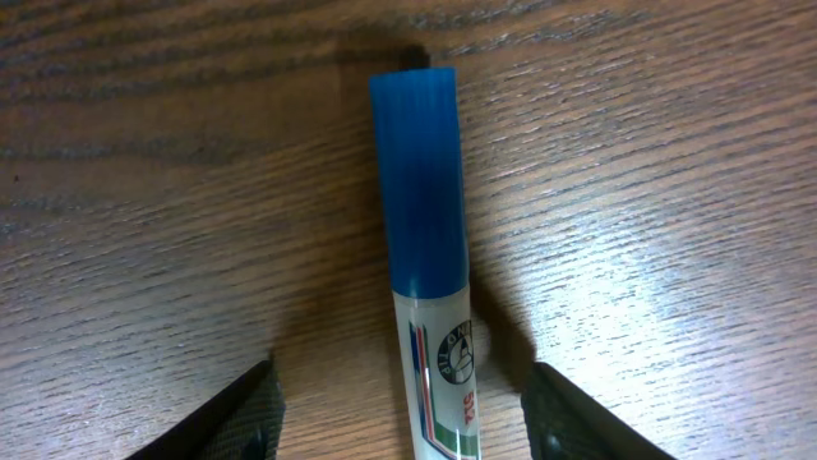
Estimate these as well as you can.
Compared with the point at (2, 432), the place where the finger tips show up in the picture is higher.
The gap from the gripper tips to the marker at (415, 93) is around 63 millimetres.
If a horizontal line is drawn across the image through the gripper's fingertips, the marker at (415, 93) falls above it.
